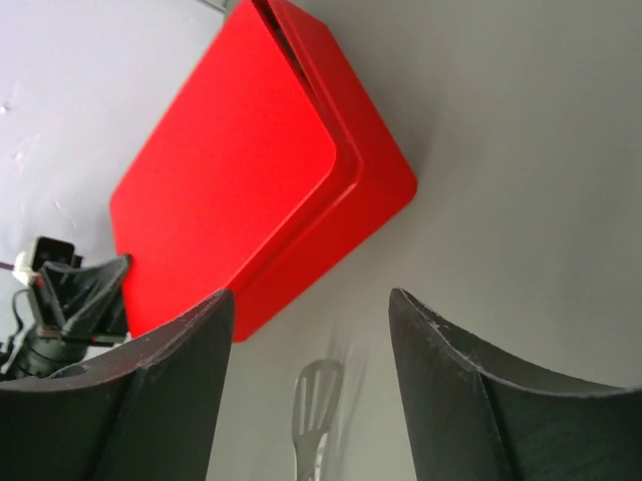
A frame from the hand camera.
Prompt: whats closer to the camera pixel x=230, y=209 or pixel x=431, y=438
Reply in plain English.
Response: Checking pixel x=230, y=209 against pixel x=431, y=438, the one with less depth is pixel x=431, y=438.

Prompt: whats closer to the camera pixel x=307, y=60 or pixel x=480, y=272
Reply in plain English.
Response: Checking pixel x=307, y=60 against pixel x=480, y=272, the one with less depth is pixel x=480, y=272.

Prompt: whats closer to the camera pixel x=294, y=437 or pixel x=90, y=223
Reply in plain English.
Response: Checking pixel x=294, y=437 against pixel x=90, y=223, the one with less depth is pixel x=294, y=437.

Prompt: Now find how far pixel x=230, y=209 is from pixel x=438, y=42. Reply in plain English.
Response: distance from pixel x=438, y=42 to pixel x=230, y=209 is roughly 0.176 meters

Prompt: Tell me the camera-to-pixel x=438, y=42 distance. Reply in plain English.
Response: Pixel x=438, y=42 sits 0.250 meters from the camera.

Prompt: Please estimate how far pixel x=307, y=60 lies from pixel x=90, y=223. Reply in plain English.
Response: The 3D distance between pixel x=307, y=60 and pixel x=90, y=223 comes to 0.394 meters.

